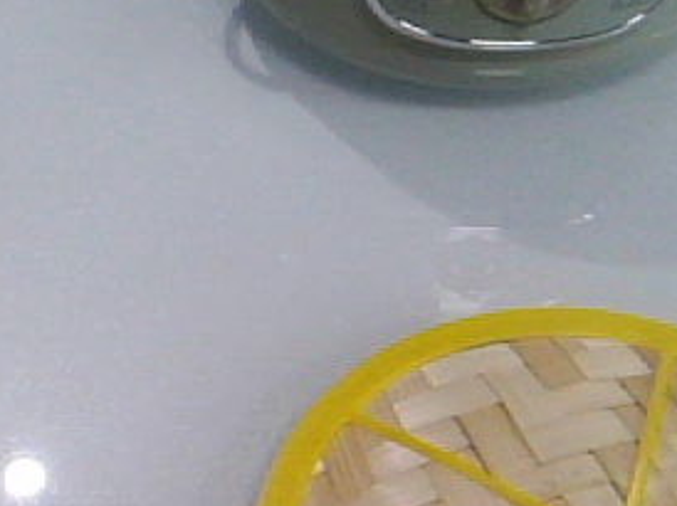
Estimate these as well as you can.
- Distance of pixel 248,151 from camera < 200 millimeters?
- no
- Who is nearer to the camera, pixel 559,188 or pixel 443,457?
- pixel 443,457
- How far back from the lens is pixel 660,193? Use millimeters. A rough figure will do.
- 522 millimeters
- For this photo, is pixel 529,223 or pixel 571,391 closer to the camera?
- pixel 571,391
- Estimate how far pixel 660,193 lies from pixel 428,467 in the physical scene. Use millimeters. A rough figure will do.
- 185 millimeters
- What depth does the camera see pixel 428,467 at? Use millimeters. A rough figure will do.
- 398 millimeters
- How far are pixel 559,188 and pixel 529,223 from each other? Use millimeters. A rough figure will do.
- 24 millimeters
